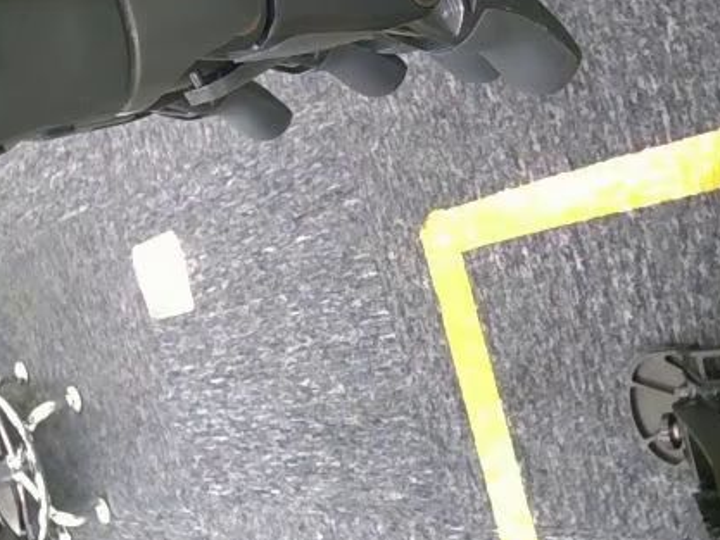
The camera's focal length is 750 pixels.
Operator: Determine whether pixel 78,371 or pixel 491,316 is closer to the camera. Answer in a sentence.
Robot: When pixel 78,371 and pixel 491,316 are compared by distance to the camera, the closer is pixel 491,316.
Operator: What's the range from the camera to pixel 491,278, in cm? Tell me briefly.
Robot: The camera sees pixel 491,278 at a depth of 67.6 cm.
Operator: What's the spatial distance between pixel 78,371 and pixel 670,14, in cm? Tell me briefly.
Robot: Straight-line distance, pixel 78,371 to pixel 670,14: 93.6 cm.
Operator: In this picture, how far from the camera is pixel 66,437, in cm? Answer in a sentence.
Robot: Seen from the camera, pixel 66,437 lies at a depth of 117.8 cm.
